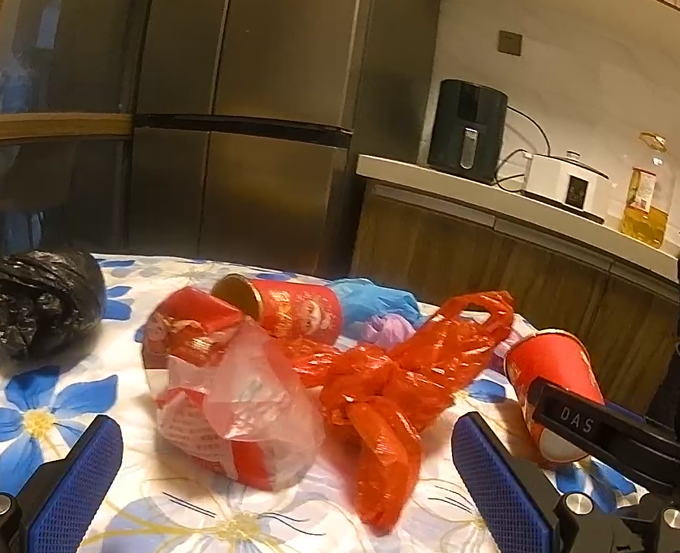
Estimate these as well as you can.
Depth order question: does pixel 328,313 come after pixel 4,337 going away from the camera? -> Yes
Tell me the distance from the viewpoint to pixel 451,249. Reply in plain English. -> Along the camera's viewing axis, pixel 451,249 is 91.3 cm out.
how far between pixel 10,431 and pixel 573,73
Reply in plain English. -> The segment joining pixel 10,431 and pixel 573,73 has a length of 162.8 cm.
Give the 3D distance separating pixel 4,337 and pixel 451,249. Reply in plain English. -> distance from pixel 4,337 to pixel 451,249 is roughly 87.6 cm
